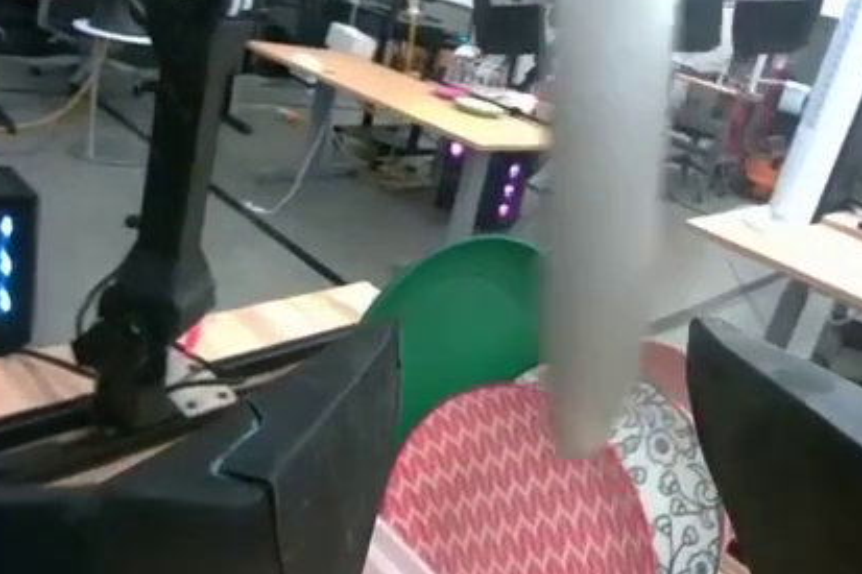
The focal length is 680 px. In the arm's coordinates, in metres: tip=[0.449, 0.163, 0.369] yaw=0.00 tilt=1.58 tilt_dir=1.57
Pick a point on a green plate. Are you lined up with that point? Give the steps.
Green plate: pixel (460, 299)
Where the gripper would land if it went straight down: below the image
Error right in the image ~ -0.003 m
Error up in the image ~ 0.372 m
Image right, in the arm's axes = (cos(yaw), sin(yaw)) = (cos(0.00), sin(0.00)) = (1.000, 0.000)
Image up, in the arm's axes = (-sin(yaw), cos(yaw)) = (0.000, 1.000)
Move = error right * image right + error up * image up = -0.003 * (1.000, 0.000) + 0.372 * (0.000, 1.000) = (-0.003, 0.372) m
Target = tip + move = (0.449, 0.163) + (-0.003, 0.372) = (0.446, 0.535) m
Length of the move = sqrt((-0.003)**2 + 0.372**2) = 0.372 m
Lined up (within 0.02 m)? 0.372 >= 0.02, so no
